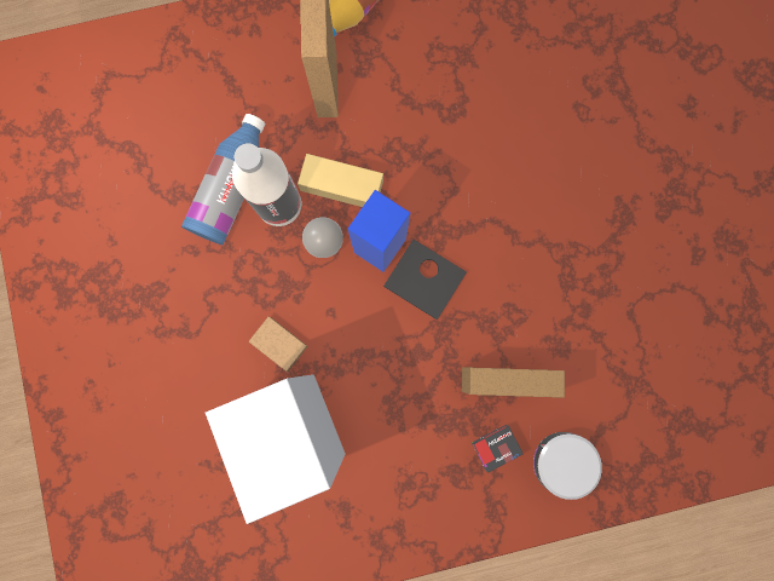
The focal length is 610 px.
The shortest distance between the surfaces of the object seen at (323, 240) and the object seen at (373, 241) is 1.7 centimeters.
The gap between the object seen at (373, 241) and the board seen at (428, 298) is 0.9 centimeters.
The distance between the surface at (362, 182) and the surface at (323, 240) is 10.2 centimeters.
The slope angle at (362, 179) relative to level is 0°.
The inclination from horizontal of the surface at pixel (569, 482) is 0°.
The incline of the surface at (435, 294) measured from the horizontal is 0°.
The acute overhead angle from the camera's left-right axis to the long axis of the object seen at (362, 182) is 15°.
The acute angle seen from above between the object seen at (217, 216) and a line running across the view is 68°.
